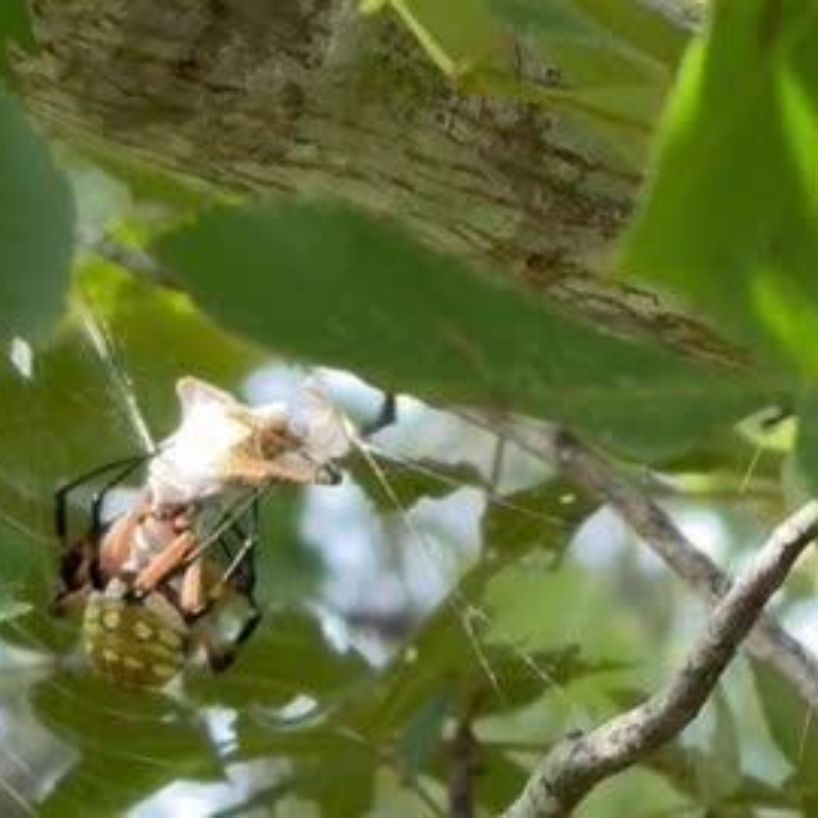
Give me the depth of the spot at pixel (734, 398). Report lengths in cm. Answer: 50.2 centimetres or so.
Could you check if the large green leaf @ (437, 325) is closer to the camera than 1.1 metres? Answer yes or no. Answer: Yes.
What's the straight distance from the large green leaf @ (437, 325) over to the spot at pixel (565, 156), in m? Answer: Looks like 0.182 metres.
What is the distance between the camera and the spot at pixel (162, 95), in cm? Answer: 68.3 centimetres.
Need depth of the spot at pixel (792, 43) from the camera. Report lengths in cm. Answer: 49.0 centimetres.
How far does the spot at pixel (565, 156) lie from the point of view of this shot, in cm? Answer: The camera is 67.8 centimetres from the spot at pixel (565, 156).
